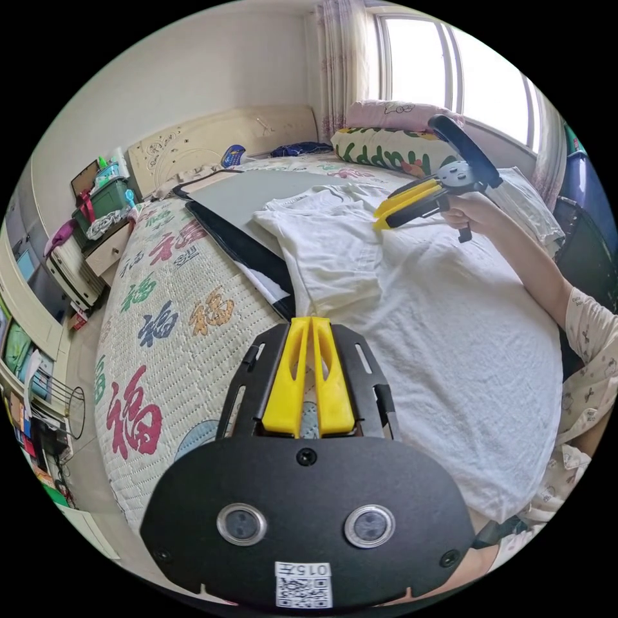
estimated depth of pixel (274, 157): 132.0 cm
depth order pixel (272, 246) vs pixel (290, 197) - farther: Pixel (290, 197)
viewer distance to pixel (355, 324): 20.1 cm
depth order pixel (235, 263) vs pixel (226, 327) - farther: Pixel (235, 263)
